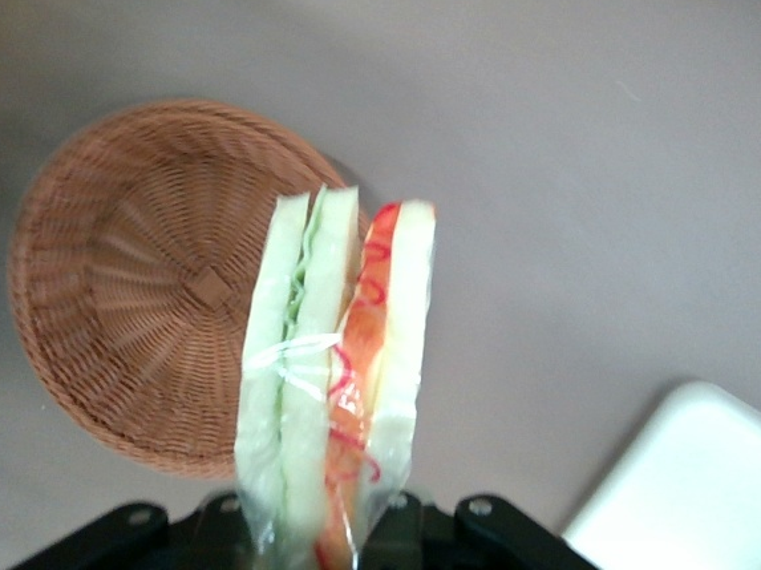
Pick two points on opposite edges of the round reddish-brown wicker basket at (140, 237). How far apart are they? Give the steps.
True span ≈ 27.6 cm
Opposite edges: (91, 434), (217, 102)
Span in the image = √((217 − 91)² + (434 − 102)²) = 355 px
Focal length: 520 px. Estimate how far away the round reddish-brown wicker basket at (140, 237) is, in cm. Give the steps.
Distance = focal length × true span ÷ span in the image = 520 × 27.6 ÷ 355 = 40.4 cm
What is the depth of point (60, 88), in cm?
41.7
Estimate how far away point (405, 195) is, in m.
0.419
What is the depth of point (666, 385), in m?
0.435
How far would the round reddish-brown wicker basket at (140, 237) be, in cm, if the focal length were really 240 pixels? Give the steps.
Distance = focal length × true span ÷ span in the image = 240 × 27.6 ÷ 355 = 18.7 cm
